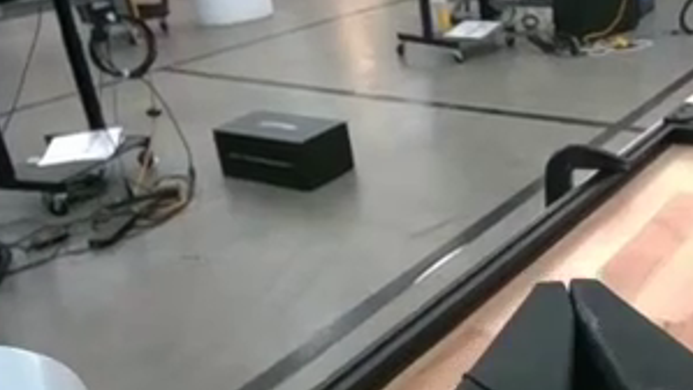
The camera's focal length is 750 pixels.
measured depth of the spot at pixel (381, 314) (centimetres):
212.8
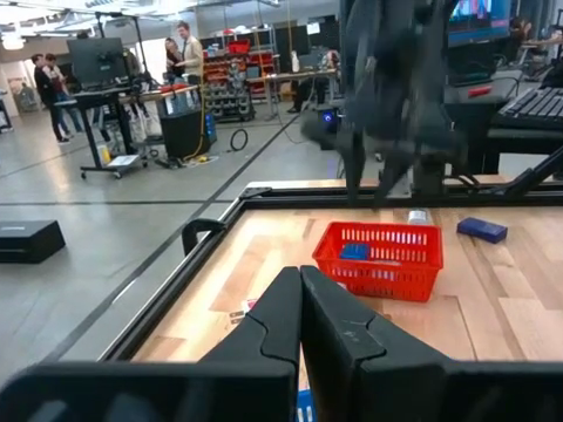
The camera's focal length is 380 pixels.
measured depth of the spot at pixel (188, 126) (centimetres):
417.9
